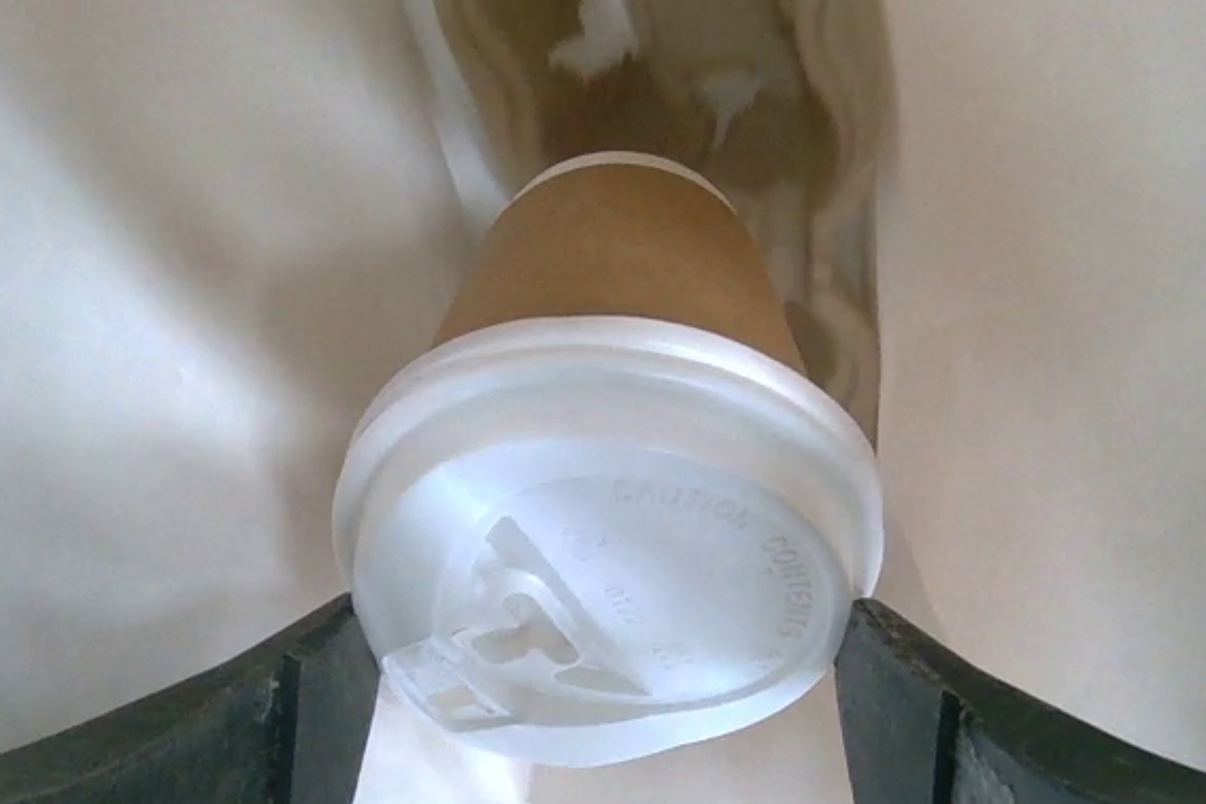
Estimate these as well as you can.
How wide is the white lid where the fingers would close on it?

Roughly 0.082 m.

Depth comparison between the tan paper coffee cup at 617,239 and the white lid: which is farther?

The tan paper coffee cup.

